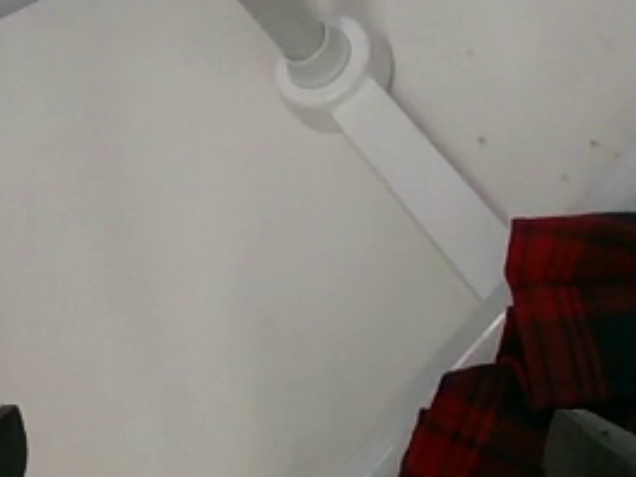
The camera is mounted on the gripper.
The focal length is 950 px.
### From the surface at (x=528, y=446), how far is the surface at (x=179, y=6) (cm)? No need to be exact.
40cm

### Is the surface at (x=442, y=133) or the surface at (x=401, y=463) the nearer one?
the surface at (x=401, y=463)

### the camera and the surface at (x=179, y=6) more than 110cm apart? (yes/no)
no

### Does the surface at (x=432, y=71) fall at a range of less than 120cm from the camera? (yes/no)
yes

### How far off is the surface at (x=230, y=63) from whoever took this picture (cm)? No need to be exact.
56cm

### What's the distance from my viewpoint to the surface at (x=8, y=254) (cm)? No need to be exact.
58cm

### What's the camera's distance to the surface at (x=528, y=446) (cm)? No need to be exact.
30cm

